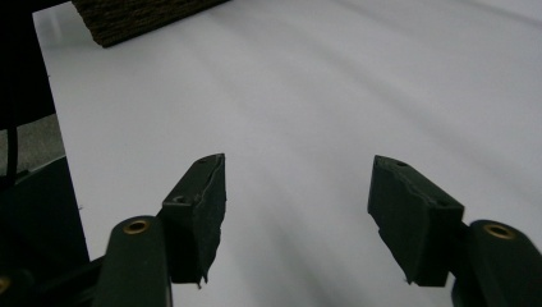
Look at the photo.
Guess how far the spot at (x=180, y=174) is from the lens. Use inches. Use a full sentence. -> Seen from the camera, the spot at (x=180, y=174) lies at a depth of 8.2 inches.
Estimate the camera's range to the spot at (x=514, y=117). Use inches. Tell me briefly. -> The spot at (x=514, y=117) sits 7.8 inches from the camera.
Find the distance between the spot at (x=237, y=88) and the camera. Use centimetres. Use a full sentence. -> From where the picture was taken, the spot at (x=237, y=88) is about 26.0 centimetres away.
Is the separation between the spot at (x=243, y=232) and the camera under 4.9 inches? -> no
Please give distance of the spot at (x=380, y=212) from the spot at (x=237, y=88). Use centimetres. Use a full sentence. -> The actual distance between the spot at (x=380, y=212) and the spot at (x=237, y=88) is close to 19.9 centimetres.
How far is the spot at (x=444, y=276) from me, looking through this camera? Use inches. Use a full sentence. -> From the lens, the spot at (x=444, y=276) is about 2.8 inches away.
